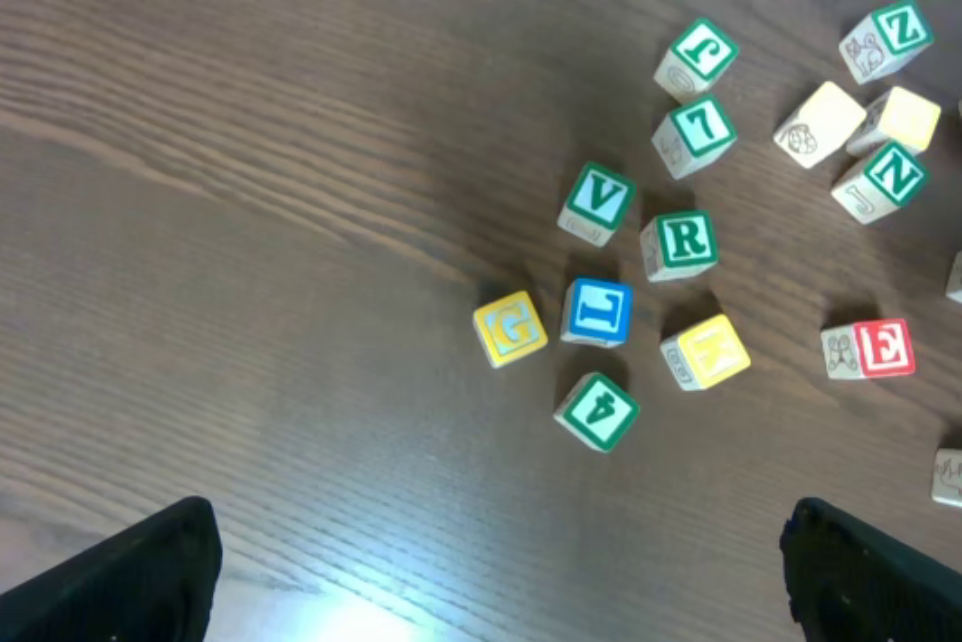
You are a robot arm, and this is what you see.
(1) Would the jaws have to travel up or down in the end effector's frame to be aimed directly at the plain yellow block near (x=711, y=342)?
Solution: Down
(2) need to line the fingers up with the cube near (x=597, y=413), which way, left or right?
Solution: Right
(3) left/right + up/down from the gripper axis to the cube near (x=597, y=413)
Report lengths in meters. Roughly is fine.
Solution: 0.05 m right / 0.10 m down
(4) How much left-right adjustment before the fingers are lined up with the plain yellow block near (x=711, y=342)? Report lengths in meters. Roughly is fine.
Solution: 0.11 m right
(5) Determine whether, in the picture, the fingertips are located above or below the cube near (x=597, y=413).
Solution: Below
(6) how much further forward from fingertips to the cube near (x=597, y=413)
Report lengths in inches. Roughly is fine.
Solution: 7 in
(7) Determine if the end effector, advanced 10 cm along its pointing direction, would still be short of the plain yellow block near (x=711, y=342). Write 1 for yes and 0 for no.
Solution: 1
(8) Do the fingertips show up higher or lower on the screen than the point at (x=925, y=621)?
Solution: Higher
